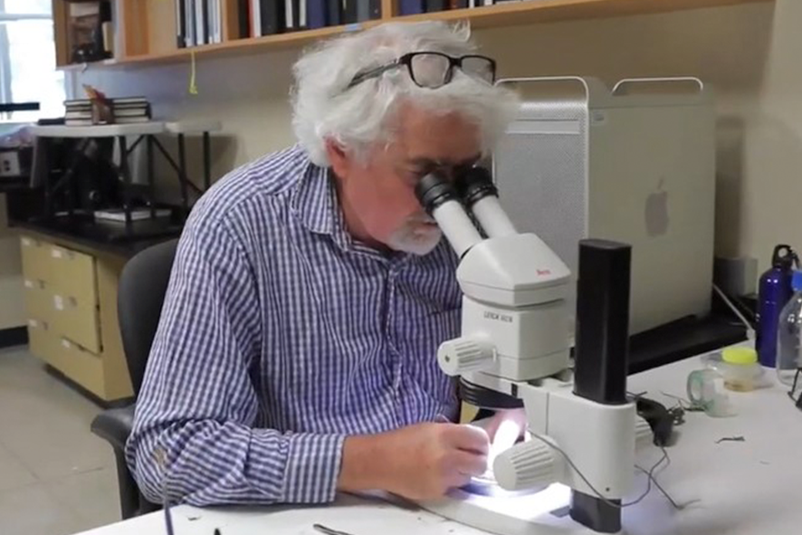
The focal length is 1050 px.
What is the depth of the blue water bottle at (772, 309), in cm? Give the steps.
Endpoints: (788, 245), (758, 362)
Physical size ≈ 19.7 cm
Size in the image = √((788 - 758)² + (362 - 245)²) = 121 px
Depth = focal length · physical size / size in the image = 1050 · 19.7 / 121 = 171.0 cm
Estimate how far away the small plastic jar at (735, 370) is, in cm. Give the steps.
Endpoints: (728, 346), (747, 392)
Physical size ≈ 7.5 cm
Size in the image = √((747 - 728)² + (392 - 346)²) = 50 px
Depth = focal length · physical size / size in the image = 1050 · 7.5 / 50 = 157.5 cm
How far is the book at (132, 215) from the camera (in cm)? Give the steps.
Endpoints: (94, 216), (171, 213)
Physical size ≈ 27.4 cm
Size in the image = √((171 - 94)² + (216 - 213)²) = 77 px
Depth = focal length · physical size / size in the image = 1050 · 27.4 / 77 = 373.6 cm
